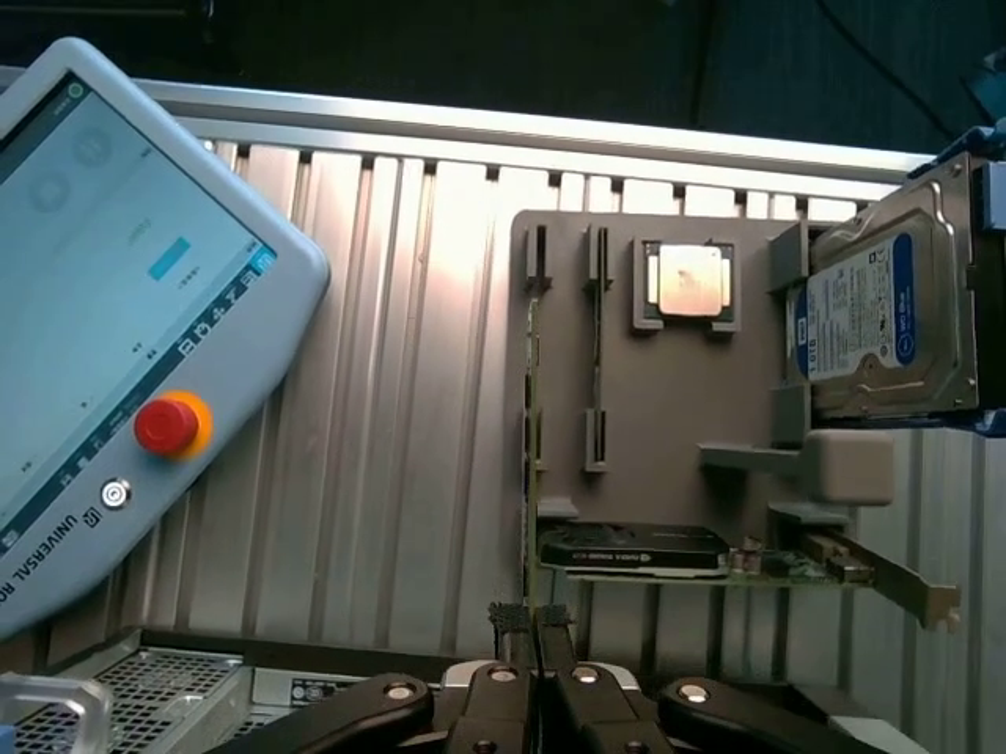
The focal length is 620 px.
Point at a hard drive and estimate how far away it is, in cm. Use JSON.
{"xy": [892, 318], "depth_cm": 27.4}
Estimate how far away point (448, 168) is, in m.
0.393
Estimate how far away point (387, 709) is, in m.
0.092
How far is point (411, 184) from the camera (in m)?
0.392
